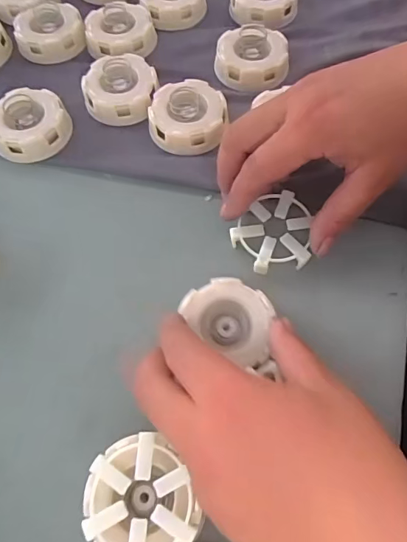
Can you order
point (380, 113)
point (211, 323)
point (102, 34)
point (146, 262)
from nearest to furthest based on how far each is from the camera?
point (380, 113) → point (211, 323) → point (146, 262) → point (102, 34)

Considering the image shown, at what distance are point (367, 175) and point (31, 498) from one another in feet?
0.869

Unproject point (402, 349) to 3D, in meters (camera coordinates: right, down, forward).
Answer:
(0.127, 0.050, 0.280)

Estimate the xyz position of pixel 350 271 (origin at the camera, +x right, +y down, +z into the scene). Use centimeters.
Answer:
(10.1, 0.0, 29.8)

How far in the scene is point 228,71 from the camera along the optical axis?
1.172 ft

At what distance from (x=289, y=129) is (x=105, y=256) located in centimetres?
15.6

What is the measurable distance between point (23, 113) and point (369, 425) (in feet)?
1.029

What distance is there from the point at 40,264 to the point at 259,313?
160 millimetres

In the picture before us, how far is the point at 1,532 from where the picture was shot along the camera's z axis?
240mm

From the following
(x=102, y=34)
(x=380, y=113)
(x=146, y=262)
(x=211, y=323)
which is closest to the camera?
(x=380, y=113)

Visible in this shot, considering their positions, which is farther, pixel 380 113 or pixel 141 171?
pixel 141 171

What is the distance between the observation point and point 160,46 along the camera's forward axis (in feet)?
1.242

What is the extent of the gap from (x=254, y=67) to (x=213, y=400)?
0.276 meters

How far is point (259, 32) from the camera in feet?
1.167

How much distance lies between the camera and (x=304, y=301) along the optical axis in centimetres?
29.7

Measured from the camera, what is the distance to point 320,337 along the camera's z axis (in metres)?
0.290

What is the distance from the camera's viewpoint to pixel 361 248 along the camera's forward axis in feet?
0.997

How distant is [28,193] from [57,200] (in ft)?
0.076

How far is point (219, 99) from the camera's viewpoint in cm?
33.3

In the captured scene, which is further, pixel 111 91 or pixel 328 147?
pixel 111 91

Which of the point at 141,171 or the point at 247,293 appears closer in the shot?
the point at 247,293

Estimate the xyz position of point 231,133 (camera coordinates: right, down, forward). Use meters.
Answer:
(0.018, -0.087, 0.268)

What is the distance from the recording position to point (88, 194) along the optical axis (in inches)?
12.84
